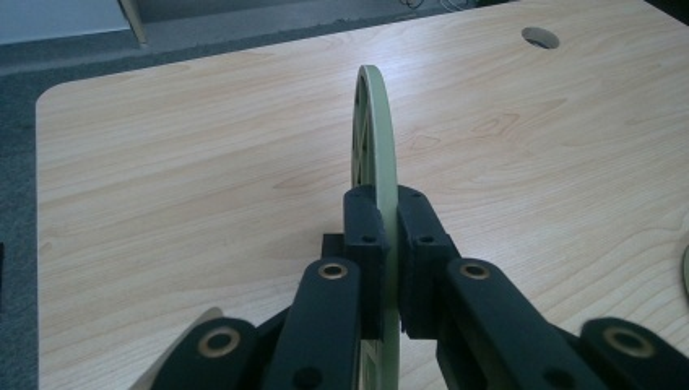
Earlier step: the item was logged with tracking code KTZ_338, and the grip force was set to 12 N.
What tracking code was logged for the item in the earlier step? The item was logged with tracking code KTZ_338.
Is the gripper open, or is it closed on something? The gripper is closed on a thin, round object.
Quick one: the plate near [376, 137] or pixel [64, 17], which is farther out from the camera? pixel [64, 17]
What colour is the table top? Light wood brown.
As seen in the photo, which lies farther from the camera: pixel [603, 88] or pixel [187, 189]? Looks like pixel [603, 88].
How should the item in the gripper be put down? Lower it gently before letting go.
